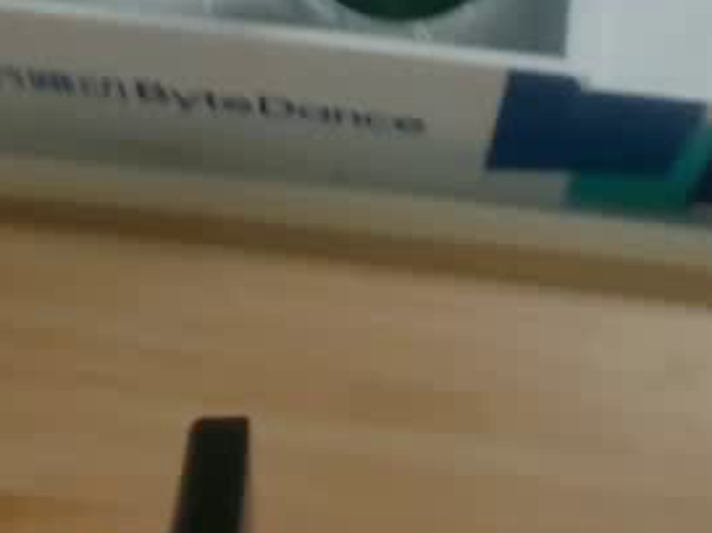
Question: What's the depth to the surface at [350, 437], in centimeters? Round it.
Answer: 42 centimeters

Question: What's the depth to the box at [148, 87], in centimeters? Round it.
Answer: 40 centimeters

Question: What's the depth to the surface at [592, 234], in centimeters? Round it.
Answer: 43 centimeters

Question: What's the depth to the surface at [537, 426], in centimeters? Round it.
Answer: 42 centimeters

